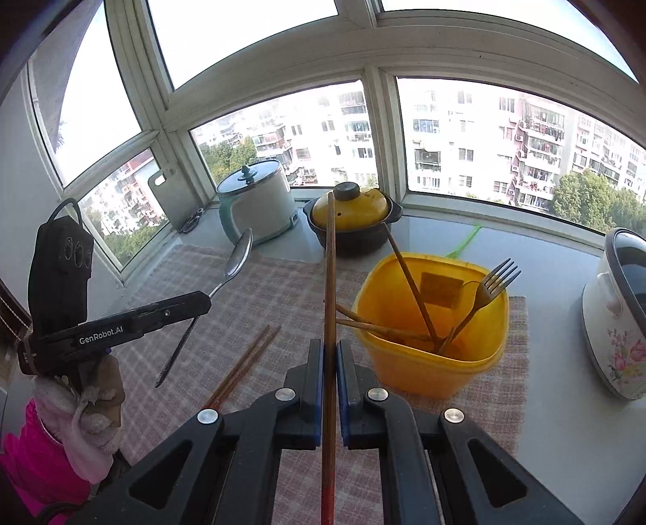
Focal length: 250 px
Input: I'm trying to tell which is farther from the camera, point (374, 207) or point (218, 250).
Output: Point (218, 250).
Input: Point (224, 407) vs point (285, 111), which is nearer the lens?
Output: Point (224, 407).
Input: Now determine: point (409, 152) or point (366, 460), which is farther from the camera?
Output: Point (409, 152).
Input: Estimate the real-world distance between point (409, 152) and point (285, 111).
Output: 321 mm.
